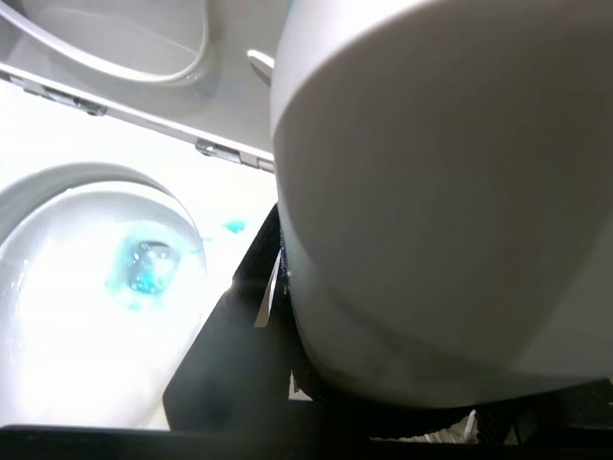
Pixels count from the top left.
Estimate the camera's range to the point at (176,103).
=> 0.418m.
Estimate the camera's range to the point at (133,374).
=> 0.588m.
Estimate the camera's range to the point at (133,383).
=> 0.580m.
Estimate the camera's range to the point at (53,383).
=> 0.572m.
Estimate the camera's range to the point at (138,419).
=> 0.527m.
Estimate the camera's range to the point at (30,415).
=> 0.541m.
